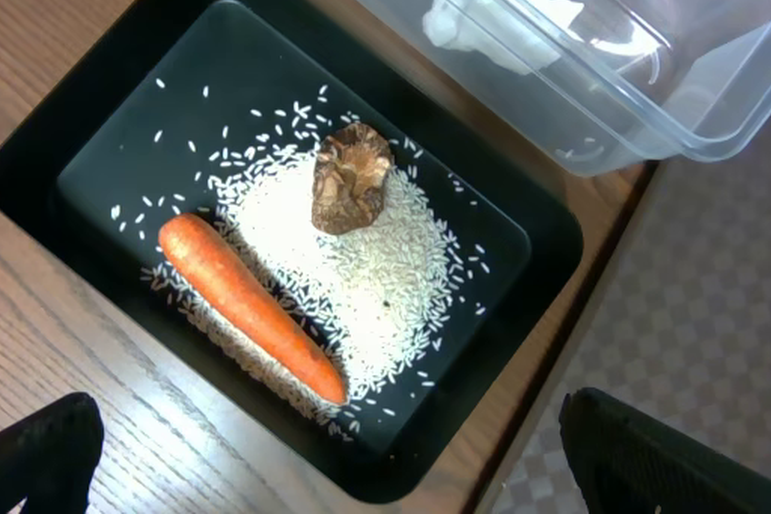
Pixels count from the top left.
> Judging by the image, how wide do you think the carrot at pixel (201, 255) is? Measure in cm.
2.4
